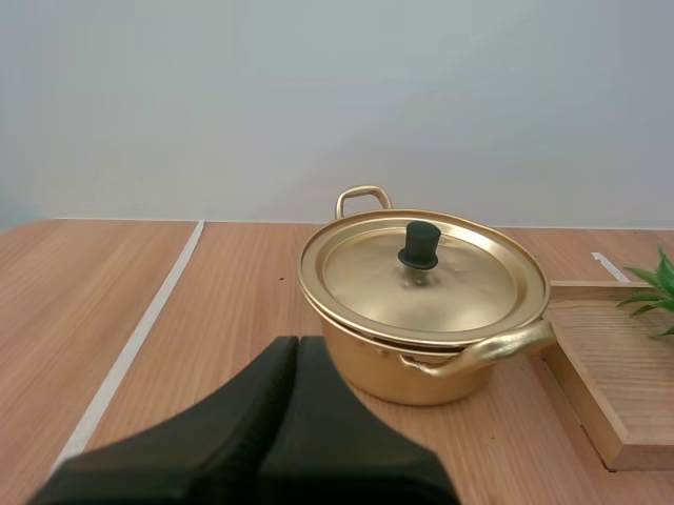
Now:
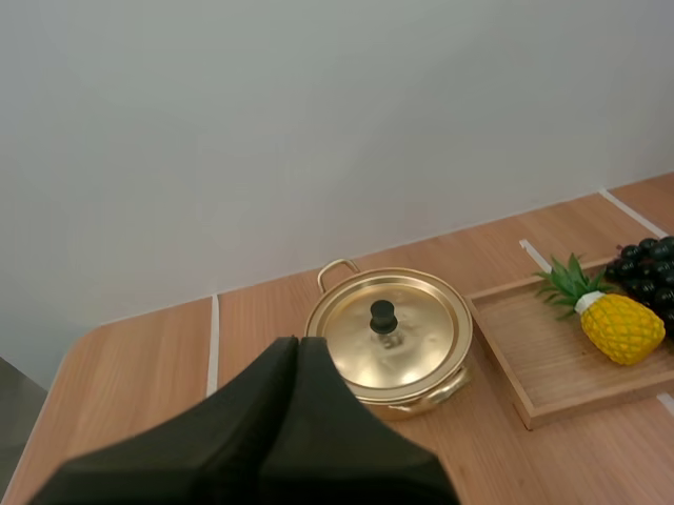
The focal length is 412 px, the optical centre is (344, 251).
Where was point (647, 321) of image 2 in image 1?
out of view
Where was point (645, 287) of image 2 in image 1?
out of view
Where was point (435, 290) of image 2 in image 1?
[498, 248]
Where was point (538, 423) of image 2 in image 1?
[628, 462]
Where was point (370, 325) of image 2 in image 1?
[398, 254]
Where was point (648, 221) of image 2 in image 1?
out of view
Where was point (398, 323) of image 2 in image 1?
[439, 263]
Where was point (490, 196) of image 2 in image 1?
[564, 193]
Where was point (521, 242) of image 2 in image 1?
[594, 254]
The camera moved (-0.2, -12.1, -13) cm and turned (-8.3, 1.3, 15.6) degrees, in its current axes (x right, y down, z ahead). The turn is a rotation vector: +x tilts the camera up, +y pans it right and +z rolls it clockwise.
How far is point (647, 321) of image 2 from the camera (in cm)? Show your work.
Match in image 1: out of view, so can't triangulate
Depth ≈ 37.1 cm
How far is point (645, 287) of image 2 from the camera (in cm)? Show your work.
Match in image 1: out of view, so can't triangulate
Depth ≈ 42.0 cm
